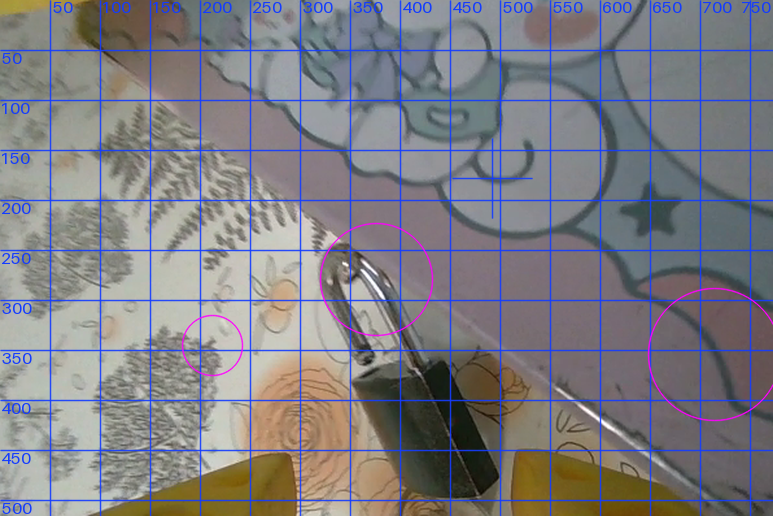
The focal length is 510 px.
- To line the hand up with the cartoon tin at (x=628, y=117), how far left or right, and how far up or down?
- right 2.6 cm and up 6.4 cm
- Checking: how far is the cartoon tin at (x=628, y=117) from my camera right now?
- 5.9 cm
